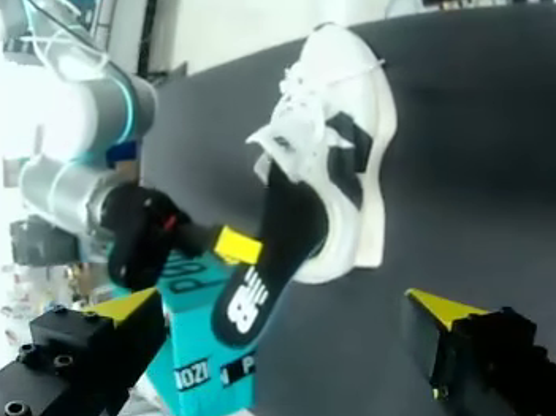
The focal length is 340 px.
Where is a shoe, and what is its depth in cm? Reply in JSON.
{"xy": [327, 136], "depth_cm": 32.3}
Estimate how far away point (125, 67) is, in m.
2.923
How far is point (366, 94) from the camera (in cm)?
33.7
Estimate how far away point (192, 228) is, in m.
0.329
